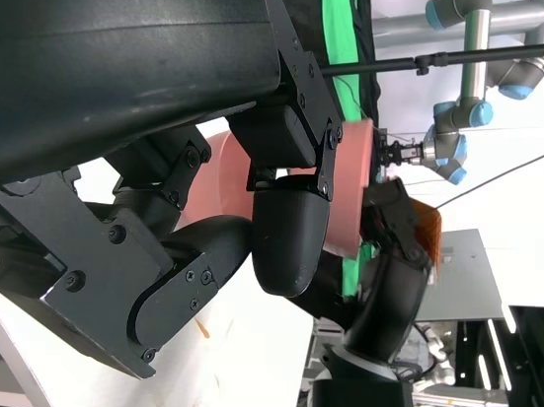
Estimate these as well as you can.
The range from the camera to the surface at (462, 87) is 1.23m.
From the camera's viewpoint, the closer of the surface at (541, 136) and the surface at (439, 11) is the surface at (439, 11).
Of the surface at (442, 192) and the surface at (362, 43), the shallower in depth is the surface at (362, 43).
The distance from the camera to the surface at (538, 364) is 4.71m.
